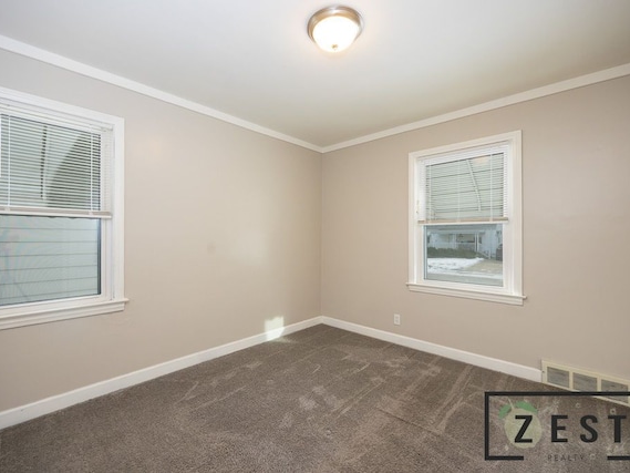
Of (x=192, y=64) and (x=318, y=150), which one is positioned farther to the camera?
(x=318, y=150)

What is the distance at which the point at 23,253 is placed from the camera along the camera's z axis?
2.10 metres

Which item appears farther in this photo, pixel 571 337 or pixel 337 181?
pixel 337 181

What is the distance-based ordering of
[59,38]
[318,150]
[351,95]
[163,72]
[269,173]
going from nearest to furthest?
[59,38], [163,72], [351,95], [269,173], [318,150]

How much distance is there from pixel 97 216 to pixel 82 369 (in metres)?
1.22

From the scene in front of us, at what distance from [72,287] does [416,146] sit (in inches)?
143

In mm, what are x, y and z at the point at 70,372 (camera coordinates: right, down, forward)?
(-1892, 1051, 2228)

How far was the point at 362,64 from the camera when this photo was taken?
2.35 meters

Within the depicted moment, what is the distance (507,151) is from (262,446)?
10.8 ft

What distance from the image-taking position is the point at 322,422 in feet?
6.95

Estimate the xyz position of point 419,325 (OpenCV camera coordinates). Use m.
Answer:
(1.20, 1.03, 3.49)

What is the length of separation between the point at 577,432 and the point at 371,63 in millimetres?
2979

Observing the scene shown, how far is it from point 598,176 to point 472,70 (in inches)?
53.3

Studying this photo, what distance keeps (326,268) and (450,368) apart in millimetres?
2021

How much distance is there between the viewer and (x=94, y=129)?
2.39 m

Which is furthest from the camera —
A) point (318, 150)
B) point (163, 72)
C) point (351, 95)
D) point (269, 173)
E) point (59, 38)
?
point (318, 150)

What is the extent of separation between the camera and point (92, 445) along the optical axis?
5.97 ft

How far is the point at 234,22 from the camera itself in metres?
1.87

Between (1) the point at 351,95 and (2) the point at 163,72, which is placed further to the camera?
(1) the point at 351,95

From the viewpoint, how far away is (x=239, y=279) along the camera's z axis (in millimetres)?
3405

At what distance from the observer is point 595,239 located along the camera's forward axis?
99.7 inches

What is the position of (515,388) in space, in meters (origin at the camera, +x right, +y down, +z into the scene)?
(1.72, 1.31, 2.63)

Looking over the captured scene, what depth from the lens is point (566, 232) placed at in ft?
8.70
